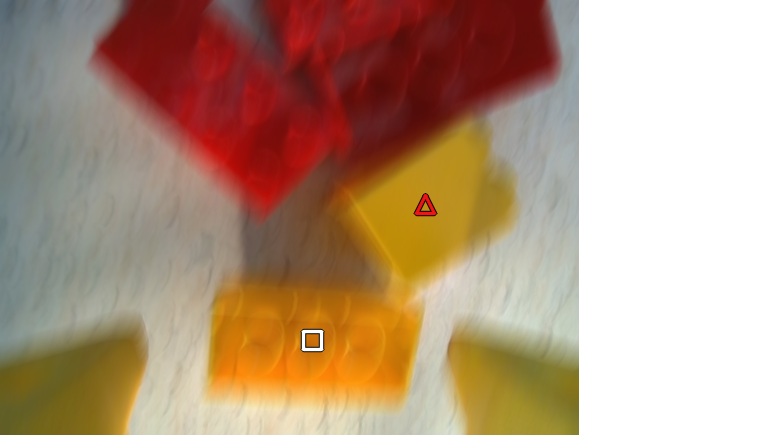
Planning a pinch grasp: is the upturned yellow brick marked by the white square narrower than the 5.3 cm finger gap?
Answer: Yes
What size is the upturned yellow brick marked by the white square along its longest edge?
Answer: 6.3 cm
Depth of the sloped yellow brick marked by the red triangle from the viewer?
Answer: 9.2 cm
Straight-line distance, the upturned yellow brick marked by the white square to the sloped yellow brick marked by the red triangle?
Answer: 5.4 cm
